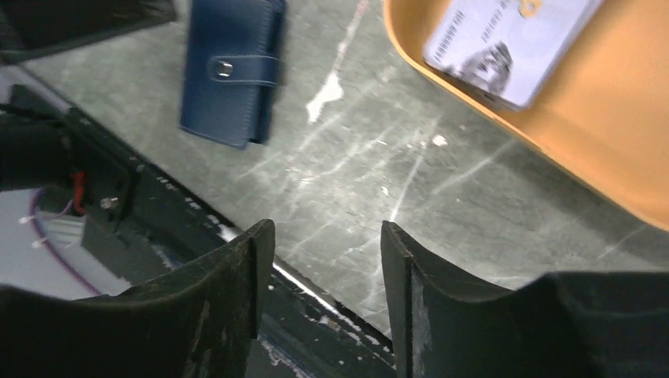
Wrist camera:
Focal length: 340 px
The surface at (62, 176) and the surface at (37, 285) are 175 millimeters apart.
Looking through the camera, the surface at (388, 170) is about 223 millimeters away.
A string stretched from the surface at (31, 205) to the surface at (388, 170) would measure 414 millimeters.
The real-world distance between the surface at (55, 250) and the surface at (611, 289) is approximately 488 millimeters.
